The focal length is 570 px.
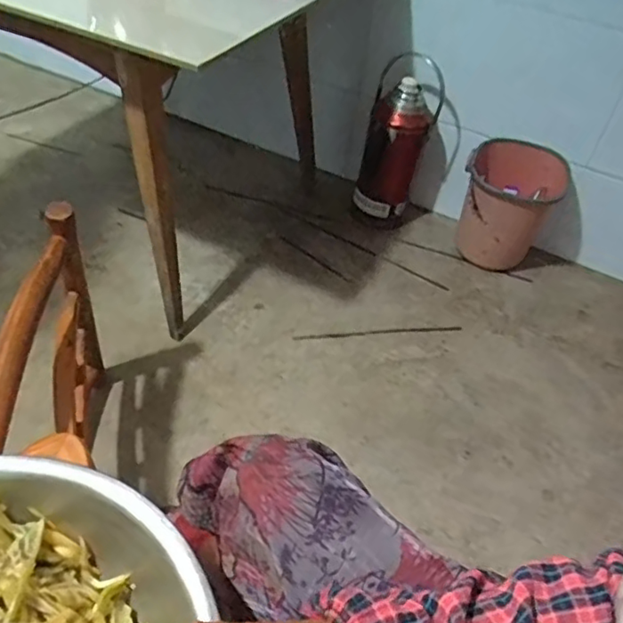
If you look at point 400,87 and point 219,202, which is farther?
point 219,202

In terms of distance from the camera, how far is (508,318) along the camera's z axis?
1.423m

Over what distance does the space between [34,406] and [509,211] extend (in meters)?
1.116

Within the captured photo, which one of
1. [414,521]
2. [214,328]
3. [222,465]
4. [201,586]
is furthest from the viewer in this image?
[214,328]

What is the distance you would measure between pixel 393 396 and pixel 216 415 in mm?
363

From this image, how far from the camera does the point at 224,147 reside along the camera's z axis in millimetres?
1641

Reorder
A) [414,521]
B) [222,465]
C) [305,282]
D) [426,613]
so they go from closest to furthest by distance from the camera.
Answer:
[426,613], [222,465], [414,521], [305,282]

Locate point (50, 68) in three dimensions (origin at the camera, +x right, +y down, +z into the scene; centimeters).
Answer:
(-89.6, -83.5, 194.6)

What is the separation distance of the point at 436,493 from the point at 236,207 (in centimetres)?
88.5

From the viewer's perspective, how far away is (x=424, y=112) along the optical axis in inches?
54.99

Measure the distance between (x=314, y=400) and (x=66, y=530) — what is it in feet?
2.213

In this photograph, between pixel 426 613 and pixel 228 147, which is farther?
pixel 228 147

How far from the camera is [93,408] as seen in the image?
107.1 centimetres

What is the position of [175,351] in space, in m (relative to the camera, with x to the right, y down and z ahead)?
(-0.281, 0.084, 1.175)

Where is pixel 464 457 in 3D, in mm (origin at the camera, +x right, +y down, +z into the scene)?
(293, 281, 1087)

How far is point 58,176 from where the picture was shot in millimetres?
1601

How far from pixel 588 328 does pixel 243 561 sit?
1248 mm

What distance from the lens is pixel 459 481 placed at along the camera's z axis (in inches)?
41.55

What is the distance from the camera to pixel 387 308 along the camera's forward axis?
1321mm

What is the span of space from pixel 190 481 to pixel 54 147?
4.530 ft

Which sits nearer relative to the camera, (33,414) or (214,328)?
(33,414)

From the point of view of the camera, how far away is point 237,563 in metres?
0.479

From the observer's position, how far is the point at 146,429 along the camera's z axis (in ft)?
3.438
